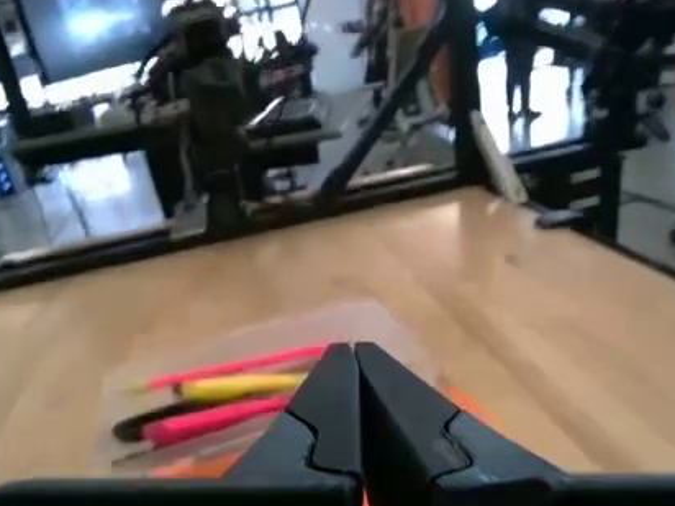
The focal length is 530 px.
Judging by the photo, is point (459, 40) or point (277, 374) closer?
point (277, 374)

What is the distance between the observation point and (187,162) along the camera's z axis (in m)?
0.72

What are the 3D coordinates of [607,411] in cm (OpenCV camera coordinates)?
(16.4, 9.7, 33.1)

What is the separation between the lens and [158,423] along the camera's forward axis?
34.0 cm

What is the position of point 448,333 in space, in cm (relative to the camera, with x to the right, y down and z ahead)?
(8.9, 6.6, 43.9)

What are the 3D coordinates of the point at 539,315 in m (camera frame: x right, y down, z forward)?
(0.165, 0.052, 0.446)

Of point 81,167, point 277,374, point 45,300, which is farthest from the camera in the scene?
point 81,167

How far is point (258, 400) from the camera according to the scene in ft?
1.20

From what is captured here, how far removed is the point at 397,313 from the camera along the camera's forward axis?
484mm

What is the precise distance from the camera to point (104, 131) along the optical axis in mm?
1161

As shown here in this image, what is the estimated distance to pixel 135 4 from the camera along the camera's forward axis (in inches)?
52.44

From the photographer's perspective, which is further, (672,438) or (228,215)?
(228,215)

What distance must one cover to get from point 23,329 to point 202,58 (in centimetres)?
36.4

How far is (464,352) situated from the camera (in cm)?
41.1

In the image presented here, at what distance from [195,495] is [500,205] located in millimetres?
704

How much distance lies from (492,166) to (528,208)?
0.10 m

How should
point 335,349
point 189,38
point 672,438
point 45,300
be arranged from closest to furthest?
point 335,349 → point 672,438 → point 189,38 → point 45,300

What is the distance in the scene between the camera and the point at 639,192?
9.893 feet

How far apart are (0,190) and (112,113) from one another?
3.91m

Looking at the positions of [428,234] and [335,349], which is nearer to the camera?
[335,349]

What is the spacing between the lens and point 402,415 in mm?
74

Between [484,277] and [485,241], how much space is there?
9.0 cm

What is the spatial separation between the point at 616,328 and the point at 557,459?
14.9 centimetres
